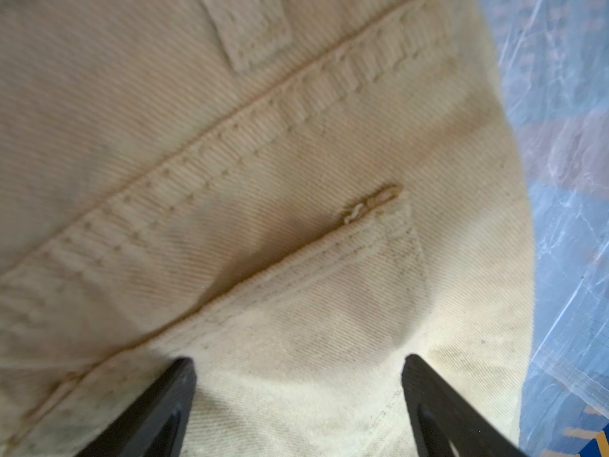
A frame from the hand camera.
[INFO] Euclidean distance to the cloth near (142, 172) from fingertips: 8.1 cm
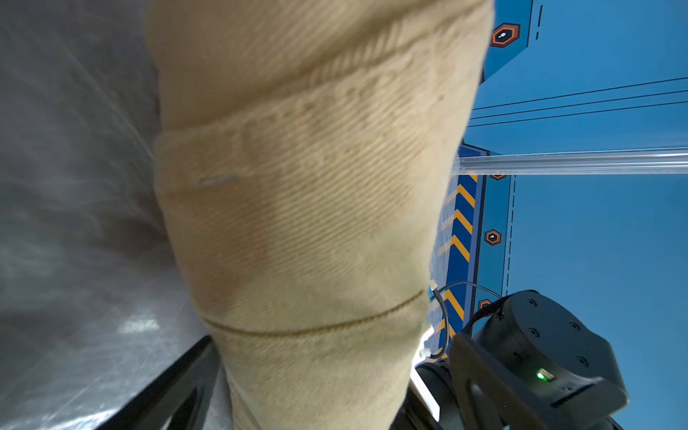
[INFO] Euclidean distance to the cloth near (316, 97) from fingertips: 8.7 cm
